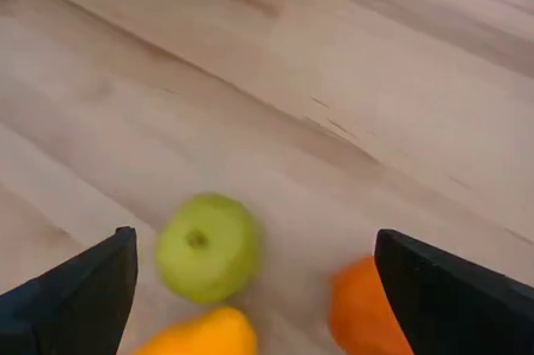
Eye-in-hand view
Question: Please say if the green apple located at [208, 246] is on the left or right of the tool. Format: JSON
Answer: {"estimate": "left"}

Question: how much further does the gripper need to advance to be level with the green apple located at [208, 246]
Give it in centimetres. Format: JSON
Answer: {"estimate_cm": 12.0}

